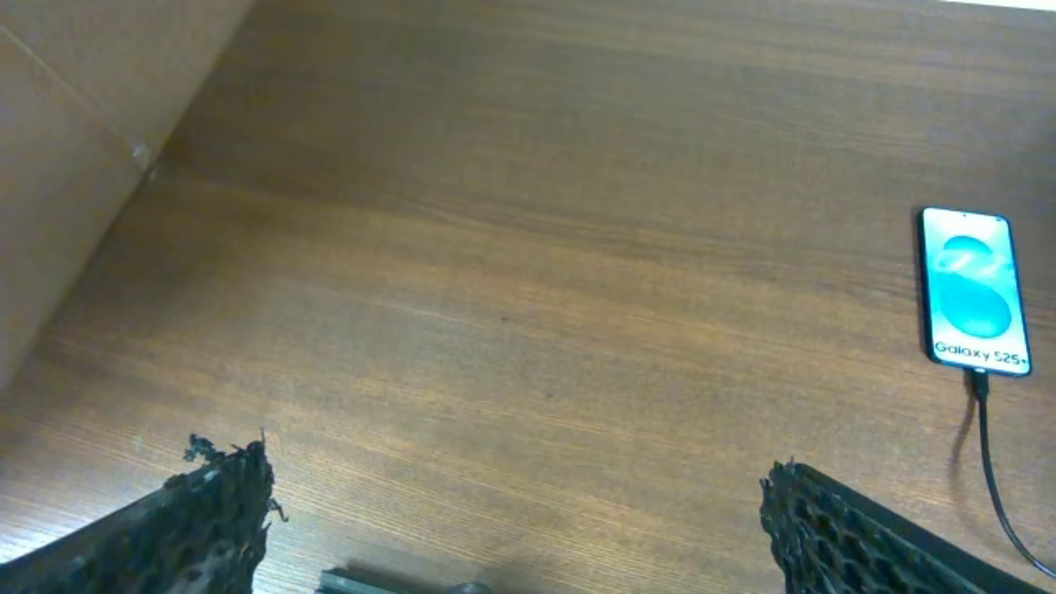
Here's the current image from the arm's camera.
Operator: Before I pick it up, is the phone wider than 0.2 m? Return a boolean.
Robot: False
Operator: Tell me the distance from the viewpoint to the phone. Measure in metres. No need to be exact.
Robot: 0.48 m
